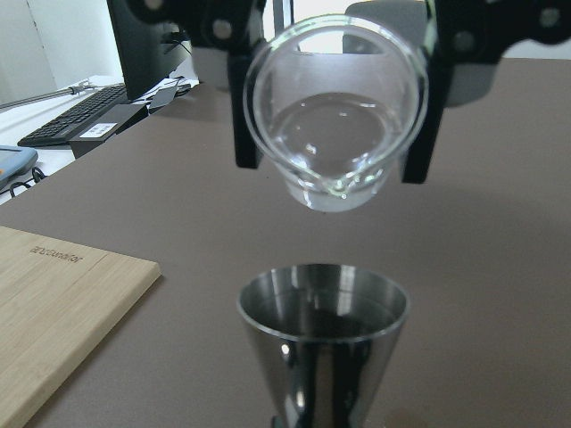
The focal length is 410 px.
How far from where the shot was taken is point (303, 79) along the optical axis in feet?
0.386

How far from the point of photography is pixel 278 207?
54.7 cm

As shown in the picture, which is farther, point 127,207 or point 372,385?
point 127,207

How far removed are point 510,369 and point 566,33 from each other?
0.985ft

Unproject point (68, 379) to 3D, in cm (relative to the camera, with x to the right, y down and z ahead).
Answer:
(-18.0, 13.5, 34.2)

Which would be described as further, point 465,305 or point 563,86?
point 563,86

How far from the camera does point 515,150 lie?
0.646m

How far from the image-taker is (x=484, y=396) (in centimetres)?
31.1

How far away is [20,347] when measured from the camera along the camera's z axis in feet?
1.153

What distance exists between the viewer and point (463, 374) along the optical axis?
328 mm

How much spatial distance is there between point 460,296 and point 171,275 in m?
0.293

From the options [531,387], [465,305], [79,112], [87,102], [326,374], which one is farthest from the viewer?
[87,102]

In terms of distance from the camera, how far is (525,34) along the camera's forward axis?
0.108 m

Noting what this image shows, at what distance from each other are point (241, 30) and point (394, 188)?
48.6cm

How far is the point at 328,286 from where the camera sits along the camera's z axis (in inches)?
5.59

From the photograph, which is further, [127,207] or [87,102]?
[87,102]

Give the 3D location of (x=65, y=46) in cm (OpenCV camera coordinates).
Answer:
(-112.4, -86.6, 210.7)

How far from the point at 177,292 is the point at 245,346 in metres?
0.103

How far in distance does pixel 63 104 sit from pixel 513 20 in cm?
143.0

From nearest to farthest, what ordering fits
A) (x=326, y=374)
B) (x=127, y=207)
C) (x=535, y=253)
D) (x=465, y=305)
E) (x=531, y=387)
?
(x=326, y=374) → (x=531, y=387) → (x=465, y=305) → (x=535, y=253) → (x=127, y=207)

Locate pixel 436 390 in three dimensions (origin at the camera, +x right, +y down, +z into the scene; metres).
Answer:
(0.115, 0.133, 0.317)

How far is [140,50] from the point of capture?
884 mm

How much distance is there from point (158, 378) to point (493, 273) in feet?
1.098
